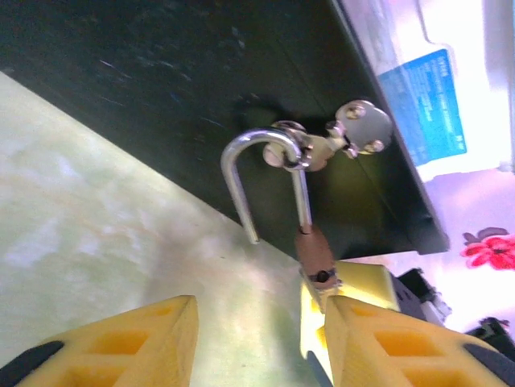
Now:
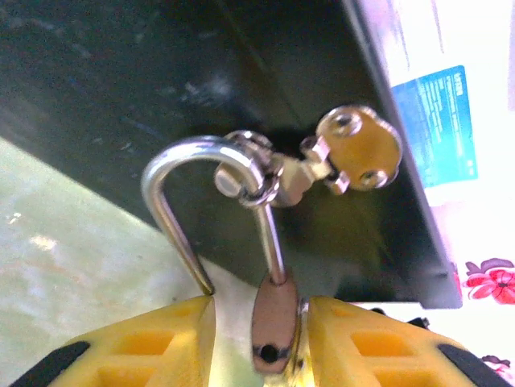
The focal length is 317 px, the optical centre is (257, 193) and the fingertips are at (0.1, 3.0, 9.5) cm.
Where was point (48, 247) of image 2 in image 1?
[139, 216]
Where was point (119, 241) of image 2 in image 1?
[181, 213]
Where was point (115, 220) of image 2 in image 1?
[178, 196]
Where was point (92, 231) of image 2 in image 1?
[163, 205]
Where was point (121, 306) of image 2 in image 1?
[187, 260]
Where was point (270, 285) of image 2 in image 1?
[302, 235]
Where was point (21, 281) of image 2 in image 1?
[126, 238]
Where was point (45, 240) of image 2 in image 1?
[136, 211]
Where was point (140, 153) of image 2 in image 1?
[211, 143]
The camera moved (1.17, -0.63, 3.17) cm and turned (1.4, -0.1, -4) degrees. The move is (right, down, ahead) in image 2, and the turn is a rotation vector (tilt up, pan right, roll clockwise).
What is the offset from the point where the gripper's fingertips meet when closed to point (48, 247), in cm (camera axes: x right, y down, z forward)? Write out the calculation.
Same point in image 1: (139, 216)
Lens distortion: small
With the camera's turn undone = (139, 216) rotated by (-1.4, 0.1, 4) degrees = (138, 215)
Disparity in x = 138 − 48 = 90 px
Pixels from centre = 138 − 257 = -119 px
Depth = (focal length × move right − pixels from centre × move ahead) ÷ disparity = (317 × 1.17 − (-119) × 3.17) ÷ 90 = (370.89 − (-377.23)) ÷ 90 = 748.12 ÷ 90 = 8.3 cm
Right of the camera = (x − centre x) × depth ÷ focal length = (48 − 257) × 8.3 ÷ 317 = -5.5 cm
Down from the camera = (y − centre y) × depth ÷ focal length = (247 − 193) × 8.3 ÷ 317 = 1.4 cm
Offset = (right, down, depth) − fingertips = (-5.5, 1.4, 8.3) − (0.1, 3.0, 9.5) = (-5.6, -1.6, -1.2) cm
Between the fingers? no
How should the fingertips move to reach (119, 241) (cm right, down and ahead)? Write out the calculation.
Same point in image 1: (181, 213)
Lens distortion: small
With the camera's turn undone = (181, 213) rotated by (-1.4, 0.1, 4) degrees = (180, 215)
Disparity in x = 180 − 119 = 61 px
Pixels from centre = 180 − 257 = -77 px
Depth = (focal length × move right − pixels from centre × move ahead) ÷ disparity = (317 × 1.17 − (-77) × 3.17) ÷ 61 = (370.89 − (-244.09)) ÷ 61 = 614.98 ÷ 61 = 10.1 cm
Right of the camera = (x − centre x) × depth ÷ focal length = (119 − 257) × 10.1 ÷ 317 = -4.4 cm
Down from the camera = (y − centre y) × depth ÷ focal length = (241 − 193) × 10.1 ÷ 317 = 1.5 cm
Offset = (right, down, depth) − fingertips = (-4.4, 1.5, 10.1) − (0.1, 3.0, 9.5) = (-4.5, -1.5, 0.6) cm
Between the fingers? maybe
